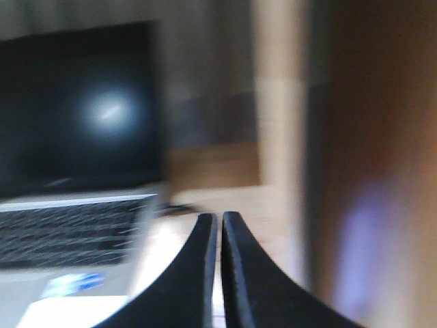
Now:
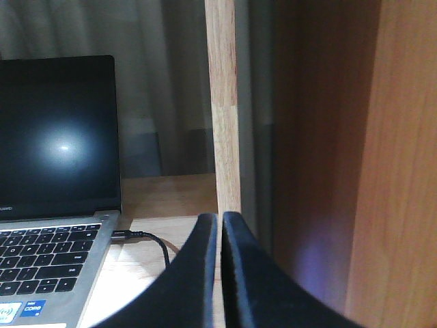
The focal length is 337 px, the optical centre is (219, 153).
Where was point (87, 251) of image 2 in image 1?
[133, 227]
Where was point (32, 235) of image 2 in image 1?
[82, 208]
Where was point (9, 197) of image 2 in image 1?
[59, 170]
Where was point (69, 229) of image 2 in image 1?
[116, 203]
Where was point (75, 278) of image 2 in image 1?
[122, 253]
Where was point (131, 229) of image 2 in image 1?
[176, 202]
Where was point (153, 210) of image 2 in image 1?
[198, 182]
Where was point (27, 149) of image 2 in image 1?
[72, 123]
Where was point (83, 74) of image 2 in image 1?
[121, 42]
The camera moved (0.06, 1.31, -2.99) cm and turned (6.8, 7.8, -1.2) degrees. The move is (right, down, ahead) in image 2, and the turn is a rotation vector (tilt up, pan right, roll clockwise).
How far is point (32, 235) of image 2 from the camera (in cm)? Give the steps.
Match in image 1: (82, 208)
Lens distortion: small
Without the rotation = (82, 208) rotated by (-6.8, -7.8, 1.2) degrees = (18, 252)
Shift in y = 252 − 235 = 17 px
Pixels from centre = 252 − 153 = 99 px
Depth = (focal length × move down − pixels from centre × move ahead) ÷ shift = (337 × 1.31 − 99 × (-2.99)) ÷ 17 = (441.47 − (-296.01)) ÷ 17 = 737.48 ÷ 17 = 43.4 cm
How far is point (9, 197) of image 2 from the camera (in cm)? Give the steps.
Match in image 1: (59, 170)
Lens distortion: small
Without the rotation = (59, 170) rotated by (-6.8, -7.8, 1.2) degrees = (-5, 209)
Shift in x = -5 − 9 = -14 px
Pixels from centre = -5 − 219 = -224 px
Depth = (focal length × move right − pixels from centre × move ahead) ÷ shift = (337 × 0.06 − (-224) × (-2.99)) ÷ (-14) = (20.22 − 669.76) ÷ (-14) = -649.54 ÷ (-14) = 46.4 cm
